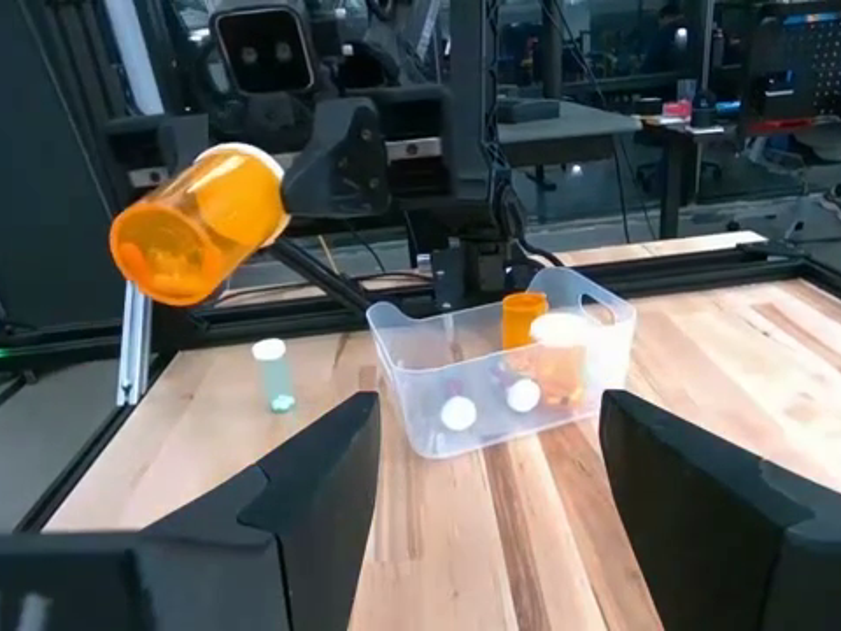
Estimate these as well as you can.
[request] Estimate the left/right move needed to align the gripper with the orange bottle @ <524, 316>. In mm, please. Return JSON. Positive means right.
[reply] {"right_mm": 57}
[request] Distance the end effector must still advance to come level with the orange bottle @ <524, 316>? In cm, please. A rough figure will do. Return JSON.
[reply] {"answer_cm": 36}
